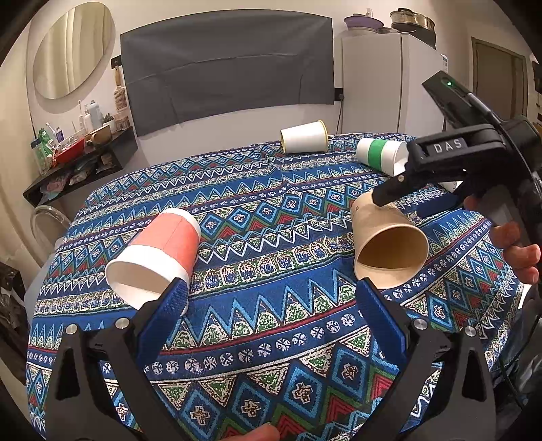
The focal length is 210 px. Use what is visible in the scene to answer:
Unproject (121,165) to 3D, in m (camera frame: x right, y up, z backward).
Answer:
(-0.630, 0.236, -0.693)

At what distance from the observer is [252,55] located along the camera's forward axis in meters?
0.82

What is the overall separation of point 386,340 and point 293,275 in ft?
0.41

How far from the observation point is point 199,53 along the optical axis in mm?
729

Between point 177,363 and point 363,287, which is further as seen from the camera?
point 177,363

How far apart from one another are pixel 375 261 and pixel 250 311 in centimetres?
13.3

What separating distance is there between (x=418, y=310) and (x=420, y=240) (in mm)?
66

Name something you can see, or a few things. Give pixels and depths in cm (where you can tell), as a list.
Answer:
- cluttered shelf (77, 159)
- red-and-white cup (160, 251): 14.0 cm
- white fridge (386, 85): 77.5 cm
- patterned tablecloth (271, 237): 23.4 cm
- tan paper cup (386, 241): 20.1 cm

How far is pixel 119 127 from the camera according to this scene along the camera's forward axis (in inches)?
30.04

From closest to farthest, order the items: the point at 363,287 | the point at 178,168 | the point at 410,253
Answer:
the point at 363,287
the point at 410,253
the point at 178,168

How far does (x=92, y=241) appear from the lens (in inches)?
9.54

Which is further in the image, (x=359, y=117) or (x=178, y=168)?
(x=359, y=117)

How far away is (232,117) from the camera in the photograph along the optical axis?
1.00 m

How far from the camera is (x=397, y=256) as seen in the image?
0.599 ft

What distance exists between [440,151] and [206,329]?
217mm

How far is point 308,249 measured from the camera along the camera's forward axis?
0.710ft

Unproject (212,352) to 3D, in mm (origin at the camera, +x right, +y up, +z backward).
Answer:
(-44, -102, -134)

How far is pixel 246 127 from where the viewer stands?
1.06 m
